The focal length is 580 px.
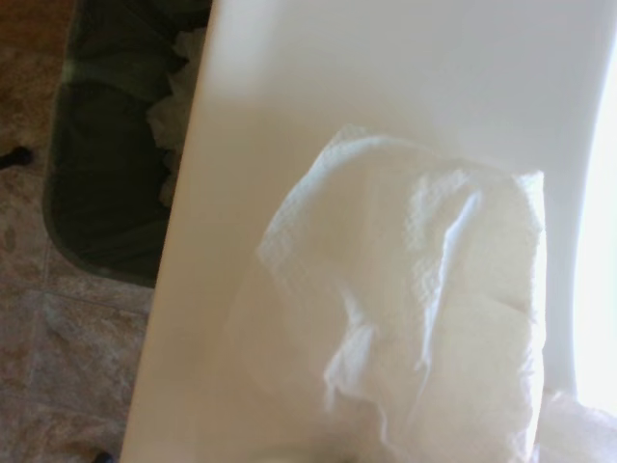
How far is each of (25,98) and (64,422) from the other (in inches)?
23.03

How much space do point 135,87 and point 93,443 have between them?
65.5 cm

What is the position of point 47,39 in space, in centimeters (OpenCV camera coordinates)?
(-47.8, -34.8, 103.6)

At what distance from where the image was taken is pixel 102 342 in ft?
3.38

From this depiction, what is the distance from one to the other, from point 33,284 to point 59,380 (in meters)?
0.18

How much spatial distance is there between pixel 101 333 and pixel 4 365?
0.19 meters

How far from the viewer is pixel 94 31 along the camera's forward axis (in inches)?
25.95

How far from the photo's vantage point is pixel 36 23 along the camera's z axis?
3.391 ft

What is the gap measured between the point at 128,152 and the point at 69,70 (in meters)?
0.16

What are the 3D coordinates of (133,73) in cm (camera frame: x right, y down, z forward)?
(-23.5, -20.7, 74.7)

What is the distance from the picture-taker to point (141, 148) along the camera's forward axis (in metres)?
0.81

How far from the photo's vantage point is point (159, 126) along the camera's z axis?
81.9 cm

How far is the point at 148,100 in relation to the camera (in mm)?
793

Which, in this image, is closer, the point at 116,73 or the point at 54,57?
the point at 116,73

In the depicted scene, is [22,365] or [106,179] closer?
[106,179]

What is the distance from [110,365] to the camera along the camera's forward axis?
1.03 metres

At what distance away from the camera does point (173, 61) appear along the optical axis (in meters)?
0.81

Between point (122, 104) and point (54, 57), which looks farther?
point (54, 57)

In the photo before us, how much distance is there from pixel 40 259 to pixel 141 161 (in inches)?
13.70

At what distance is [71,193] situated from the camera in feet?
2.23

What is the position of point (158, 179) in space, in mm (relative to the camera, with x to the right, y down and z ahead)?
(-237, -82, 868)
